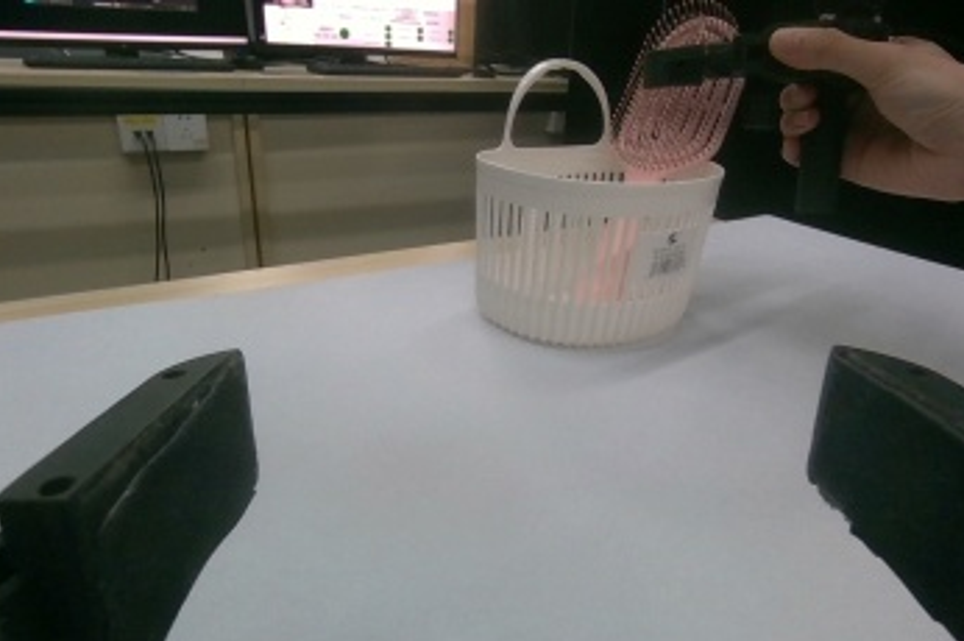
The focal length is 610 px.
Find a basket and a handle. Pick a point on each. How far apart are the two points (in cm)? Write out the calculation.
Basket: at (586, 241), depth ≈ 32.8 cm
Handle: at (558, 62), depth ≈ 38.5 cm
Gap across the image ≈ 12.3 cm
Depth gap = 38.5 − 32.8 = 5.7 cm
Total distance = √(gap across the image² + depth gap²) = √(12.3² + 5.7²) = 13.6 cm
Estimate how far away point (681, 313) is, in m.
0.386
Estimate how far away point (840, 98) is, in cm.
35.3
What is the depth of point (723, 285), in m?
0.468
